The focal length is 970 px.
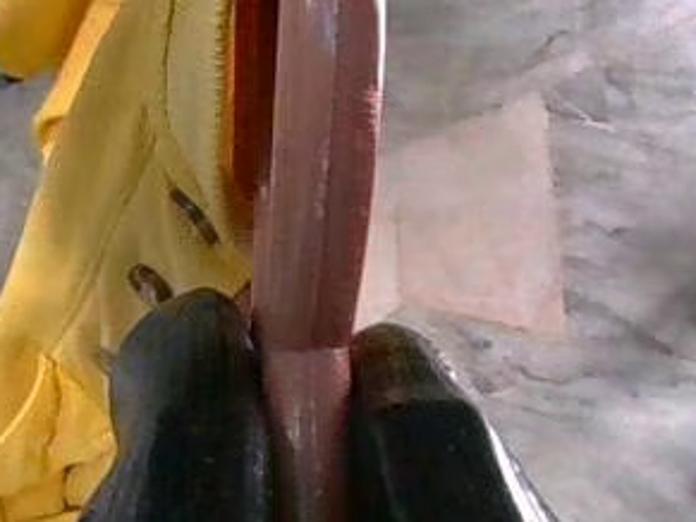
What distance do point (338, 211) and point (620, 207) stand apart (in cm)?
115.6

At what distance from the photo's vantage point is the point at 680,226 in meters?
1.214

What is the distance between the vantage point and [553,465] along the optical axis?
989 millimetres

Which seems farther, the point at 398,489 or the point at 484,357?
the point at 484,357

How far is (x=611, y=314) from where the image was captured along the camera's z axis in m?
1.106

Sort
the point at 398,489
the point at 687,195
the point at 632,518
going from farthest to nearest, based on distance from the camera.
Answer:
the point at 687,195 > the point at 632,518 > the point at 398,489

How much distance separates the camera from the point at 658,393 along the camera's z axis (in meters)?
1.084

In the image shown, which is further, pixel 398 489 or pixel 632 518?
pixel 632 518

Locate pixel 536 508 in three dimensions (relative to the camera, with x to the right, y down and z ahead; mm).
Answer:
(13, 17, 67)

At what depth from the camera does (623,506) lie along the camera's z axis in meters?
1.001

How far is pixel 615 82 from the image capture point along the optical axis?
4.212 ft

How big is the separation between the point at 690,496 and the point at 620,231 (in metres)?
0.311

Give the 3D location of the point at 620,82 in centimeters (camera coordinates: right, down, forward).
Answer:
(33.7, -21.9, 128.8)

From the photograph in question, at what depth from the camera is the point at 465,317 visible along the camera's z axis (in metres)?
1.024

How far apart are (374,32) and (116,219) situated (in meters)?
0.082

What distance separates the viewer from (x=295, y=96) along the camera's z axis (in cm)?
7.8

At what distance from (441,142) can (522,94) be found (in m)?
0.149

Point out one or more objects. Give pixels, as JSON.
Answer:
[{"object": "pink hanger", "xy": [326, 142]}]
